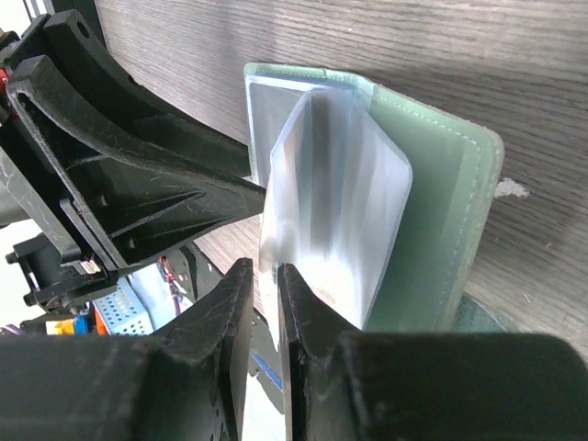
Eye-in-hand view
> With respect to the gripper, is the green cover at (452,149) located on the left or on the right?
right
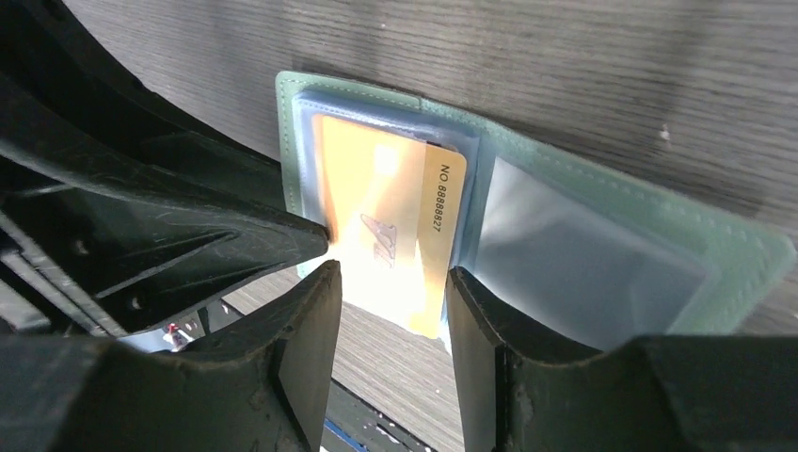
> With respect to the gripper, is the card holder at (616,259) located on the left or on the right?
right
